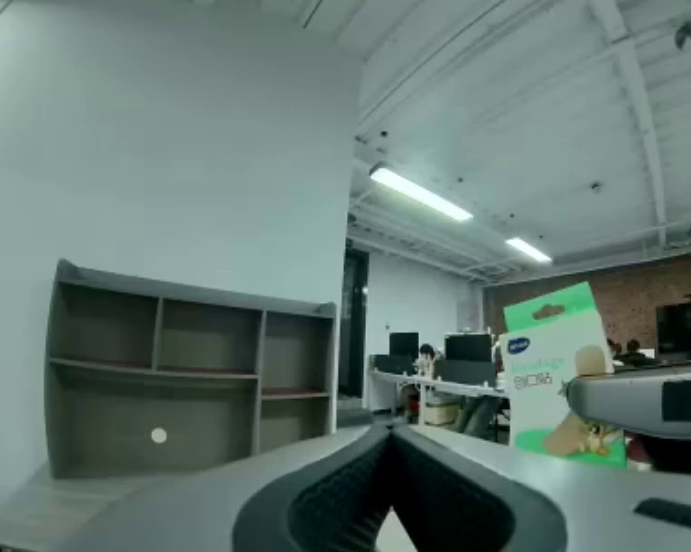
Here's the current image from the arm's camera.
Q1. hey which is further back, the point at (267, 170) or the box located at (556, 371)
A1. the point at (267, 170)

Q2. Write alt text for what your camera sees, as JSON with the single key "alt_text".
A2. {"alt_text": "Wide view from a gripper of an empty grey shelf unit against a white wall, with a green and white package and office desks to the right."}

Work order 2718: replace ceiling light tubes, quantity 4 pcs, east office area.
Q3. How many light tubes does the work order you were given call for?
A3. 4 pcs

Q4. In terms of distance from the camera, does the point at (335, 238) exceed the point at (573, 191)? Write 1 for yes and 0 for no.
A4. 0

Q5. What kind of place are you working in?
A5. I'm in an open office with desks, monitors and long ceiling lights.

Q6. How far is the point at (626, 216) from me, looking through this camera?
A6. 2.60 metres

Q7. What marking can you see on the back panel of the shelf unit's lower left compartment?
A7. There is a plain, pale round spot on it.

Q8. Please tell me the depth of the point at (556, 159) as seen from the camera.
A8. 2.10 metres

